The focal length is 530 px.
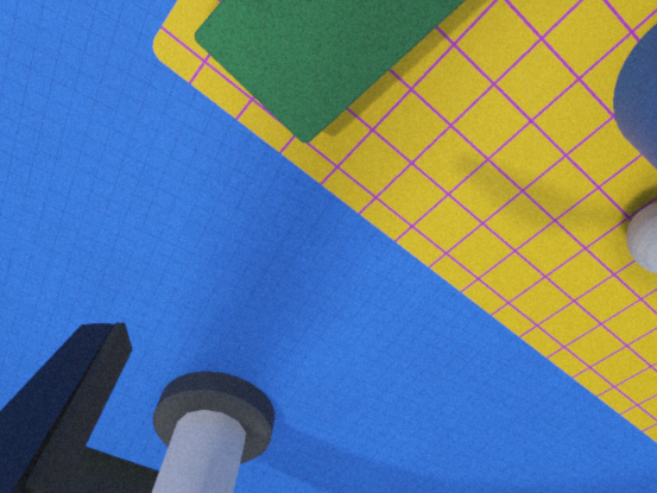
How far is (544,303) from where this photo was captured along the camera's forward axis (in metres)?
0.333

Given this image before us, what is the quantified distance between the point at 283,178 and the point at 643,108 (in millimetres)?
179

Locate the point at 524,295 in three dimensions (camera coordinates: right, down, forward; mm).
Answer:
(124, 31, 330)

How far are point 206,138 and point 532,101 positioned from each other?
0.171m

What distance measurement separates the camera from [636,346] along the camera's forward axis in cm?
34.8

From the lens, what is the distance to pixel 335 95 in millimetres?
240

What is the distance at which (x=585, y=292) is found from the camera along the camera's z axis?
32.6 cm

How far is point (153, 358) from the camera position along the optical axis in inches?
15.23

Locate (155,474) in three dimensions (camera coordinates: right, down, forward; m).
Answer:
(-0.162, 0.213, 0.499)

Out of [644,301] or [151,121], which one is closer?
[151,121]

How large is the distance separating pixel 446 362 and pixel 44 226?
0.276m

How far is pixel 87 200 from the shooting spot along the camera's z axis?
31.3 cm

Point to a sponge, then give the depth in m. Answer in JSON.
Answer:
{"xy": [329, 26], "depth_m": 0.223}

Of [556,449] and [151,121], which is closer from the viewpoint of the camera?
[151,121]

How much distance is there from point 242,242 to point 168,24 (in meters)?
0.128

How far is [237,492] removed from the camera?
48.0cm

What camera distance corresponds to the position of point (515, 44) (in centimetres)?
24.6
